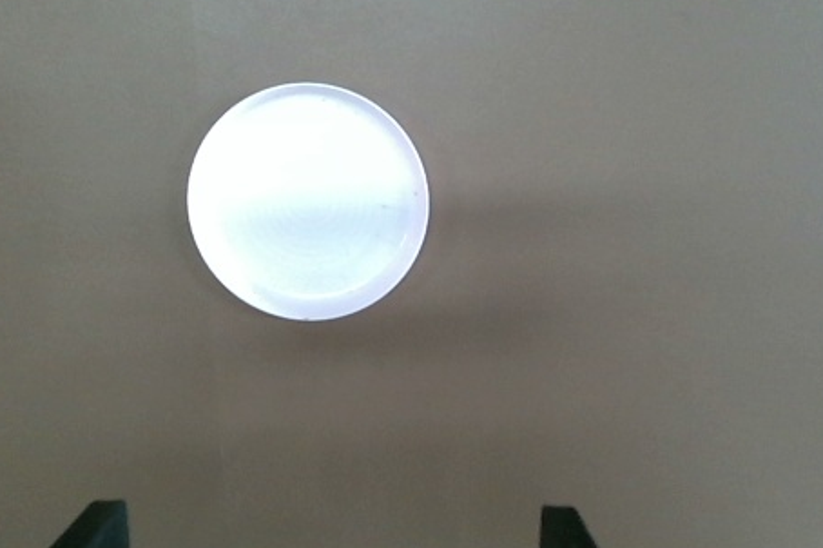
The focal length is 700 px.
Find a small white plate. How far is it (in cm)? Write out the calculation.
Position in the image: (307, 200)
Endpoints: (187, 202), (428, 202)
Size in the image = 428 - 187 = 241 px
Real size ≈ 18.7 cm
Depth = focal length * real size / size in the image = 700 * 18.7 / 241 = 54.3 cm
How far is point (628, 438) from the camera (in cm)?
62.2
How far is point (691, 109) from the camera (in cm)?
54.9
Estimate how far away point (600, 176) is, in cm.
56.1
